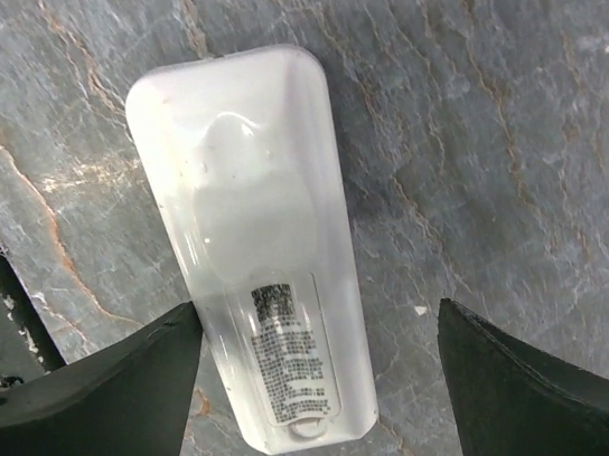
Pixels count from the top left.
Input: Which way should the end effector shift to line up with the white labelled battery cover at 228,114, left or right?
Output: left
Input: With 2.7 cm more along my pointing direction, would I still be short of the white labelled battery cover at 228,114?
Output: no
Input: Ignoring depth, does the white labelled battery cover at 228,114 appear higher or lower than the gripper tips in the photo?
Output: higher
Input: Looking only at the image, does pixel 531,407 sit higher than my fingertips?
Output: no
